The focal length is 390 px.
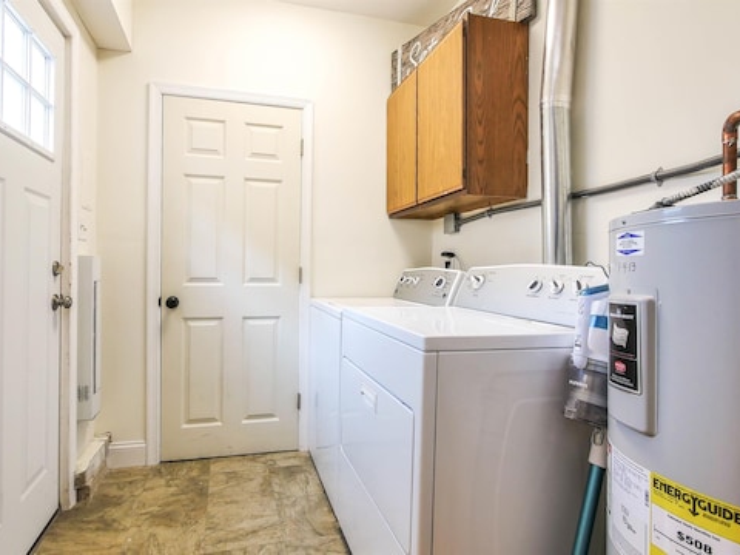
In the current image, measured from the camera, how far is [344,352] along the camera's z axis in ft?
5.04

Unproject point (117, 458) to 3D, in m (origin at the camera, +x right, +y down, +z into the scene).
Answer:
(-1.35, 0.97, 1.93)

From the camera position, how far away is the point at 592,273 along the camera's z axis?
3.95ft

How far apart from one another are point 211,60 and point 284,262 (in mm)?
1199

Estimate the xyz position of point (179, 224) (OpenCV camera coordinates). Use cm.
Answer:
(-106, -29, 204)

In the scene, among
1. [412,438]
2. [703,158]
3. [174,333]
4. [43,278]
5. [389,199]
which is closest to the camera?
[412,438]

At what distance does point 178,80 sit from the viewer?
6.63 feet

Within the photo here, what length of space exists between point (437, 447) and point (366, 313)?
541 millimetres

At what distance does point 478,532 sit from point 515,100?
1.58m

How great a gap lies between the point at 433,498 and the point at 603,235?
106cm

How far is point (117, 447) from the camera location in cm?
192

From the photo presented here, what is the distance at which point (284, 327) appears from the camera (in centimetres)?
225

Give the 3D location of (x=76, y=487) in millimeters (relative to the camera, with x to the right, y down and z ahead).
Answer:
(-1315, 941, 1594)

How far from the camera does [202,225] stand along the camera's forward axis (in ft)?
6.84

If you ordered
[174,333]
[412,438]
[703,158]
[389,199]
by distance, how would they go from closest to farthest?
[412,438] < [703,158] < [174,333] < [389,199]

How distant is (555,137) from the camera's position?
1.48m

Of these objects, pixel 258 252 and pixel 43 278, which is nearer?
pixel 43 278

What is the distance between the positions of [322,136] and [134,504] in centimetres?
215

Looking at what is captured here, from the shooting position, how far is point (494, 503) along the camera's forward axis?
38.6 inches

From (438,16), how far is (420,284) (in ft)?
5.39

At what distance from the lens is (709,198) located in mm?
1132

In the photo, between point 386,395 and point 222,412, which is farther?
point 222,412

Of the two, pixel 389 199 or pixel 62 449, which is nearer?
pixel 62 449
